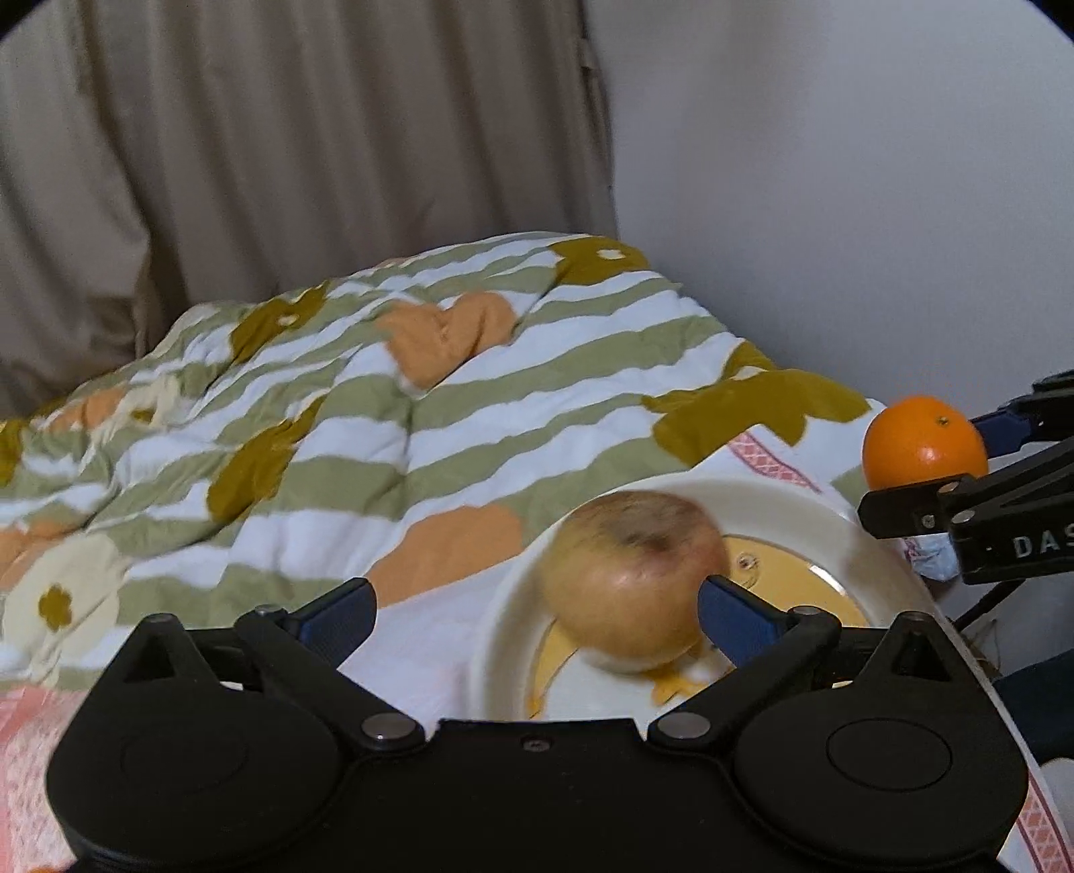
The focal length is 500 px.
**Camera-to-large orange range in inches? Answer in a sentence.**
Along the camera's viewing axis, the large orange is 5.8 inches out.

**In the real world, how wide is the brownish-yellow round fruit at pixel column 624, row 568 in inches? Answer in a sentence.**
The width across the brownish-yellow round fruit at pixel column 624, row 568 works out to 2.6 inches.

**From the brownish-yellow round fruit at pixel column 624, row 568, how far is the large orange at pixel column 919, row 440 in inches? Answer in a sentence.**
The Euclidean distance from the brownish-yellow round fruit at pixel column 624, row 568 to the large orange at pixel column 919, row 440 measures 4.9 inches.

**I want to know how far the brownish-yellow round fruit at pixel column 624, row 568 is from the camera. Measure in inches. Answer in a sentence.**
The depth at the brownish-yellow round fruit at pixel column 624, row 568 is 6.6 inches.

